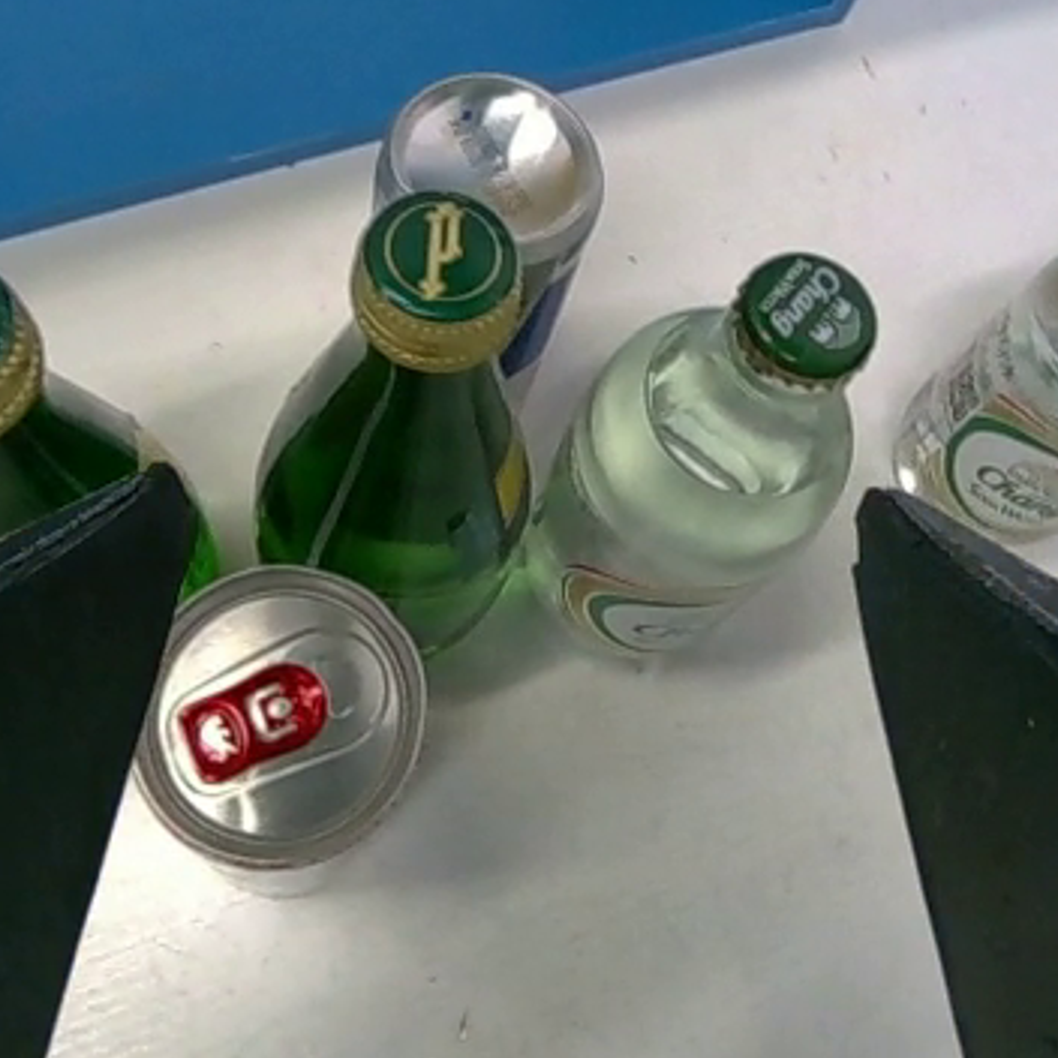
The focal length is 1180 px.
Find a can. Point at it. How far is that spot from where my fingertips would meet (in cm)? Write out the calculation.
Where the fingertips would meet: at (516, 508), depth ≈ 14.9 cm
Can: at (278, 752), depth ≈ 20.3 cm
Ahead = object depth - fingertip depth = 20.3 - 14.9 = 5.4 cm
Right of the fingertips ≈ -4.3 cm
Down from the fingertips ≈ 4.9 cm
Total distance = √(ahead² + right² + down²) = √(5.4² + (-4.3)² + 4.9²) = 8.5 cm
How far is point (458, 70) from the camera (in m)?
0.432
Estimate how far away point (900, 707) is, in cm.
13.0
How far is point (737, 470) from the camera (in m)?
0.251
